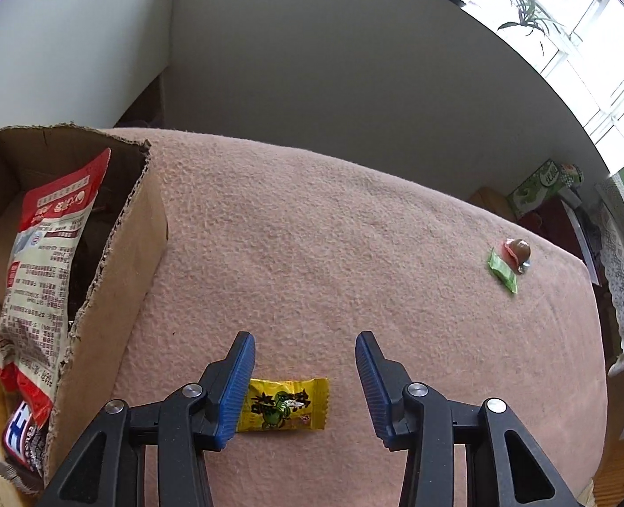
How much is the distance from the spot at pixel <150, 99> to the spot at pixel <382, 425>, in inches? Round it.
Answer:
About 28 inches apart.
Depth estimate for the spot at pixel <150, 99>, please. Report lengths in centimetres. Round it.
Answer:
48 centimetres, roughly.
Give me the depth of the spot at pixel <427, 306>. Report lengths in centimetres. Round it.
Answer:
Depth: 16 centimetres.
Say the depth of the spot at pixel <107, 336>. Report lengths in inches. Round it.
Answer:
Maybe 3 inches.
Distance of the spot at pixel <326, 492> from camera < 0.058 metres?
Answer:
no
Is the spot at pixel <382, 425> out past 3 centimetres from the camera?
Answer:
yes
